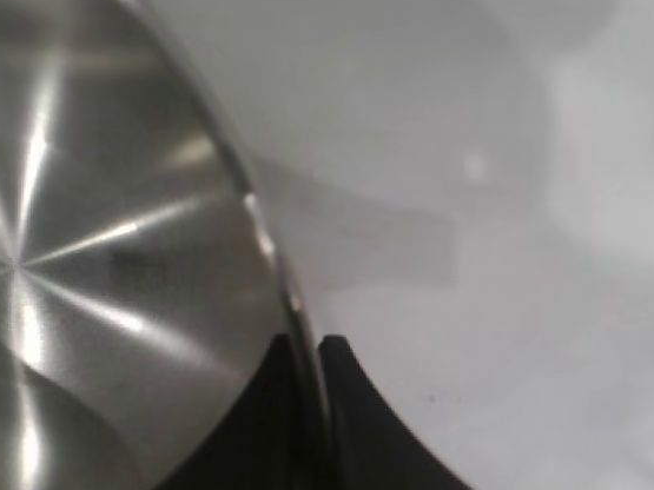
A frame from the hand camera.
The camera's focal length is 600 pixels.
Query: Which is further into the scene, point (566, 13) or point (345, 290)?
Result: point (345, 290)
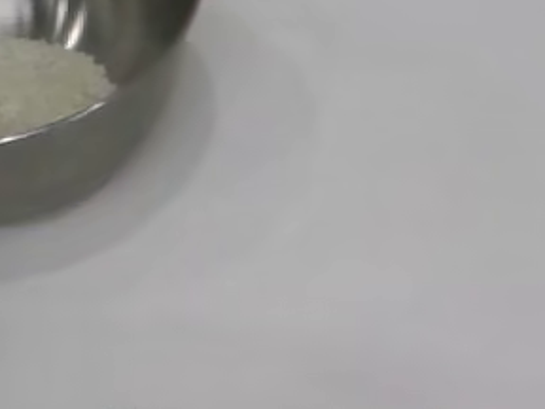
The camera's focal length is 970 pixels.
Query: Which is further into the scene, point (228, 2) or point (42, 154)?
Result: point (228, 2)
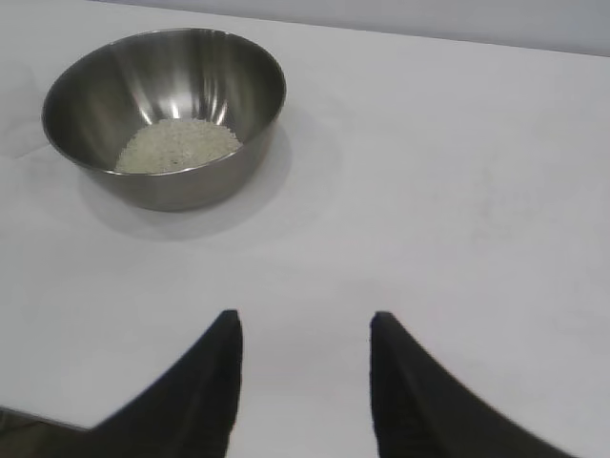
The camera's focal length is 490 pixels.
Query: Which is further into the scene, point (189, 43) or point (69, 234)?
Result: point (189, 43)
